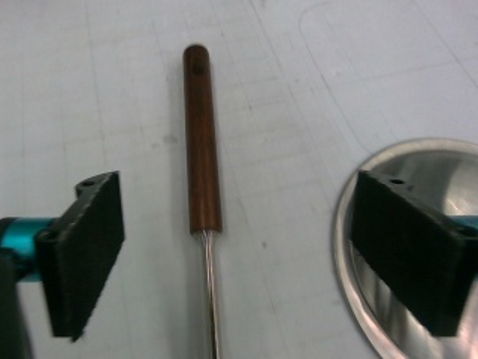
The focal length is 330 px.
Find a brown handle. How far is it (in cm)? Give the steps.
Position in the image: (203, 193)
Edges: (187, 139), (214, 138)
Apparent size = sqrt((214 - 187)**2 + (139 - 138)**2) = 27 px
Physical size ~ 1.5 cm
Distance = focal length * physical size / apparent size = 330 * 1.5 / 27 = 18.3 cm
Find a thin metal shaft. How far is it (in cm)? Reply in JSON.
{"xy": [206, 235], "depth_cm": 16.6}
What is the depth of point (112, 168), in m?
0.187
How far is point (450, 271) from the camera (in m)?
0.065
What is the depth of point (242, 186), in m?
0.183
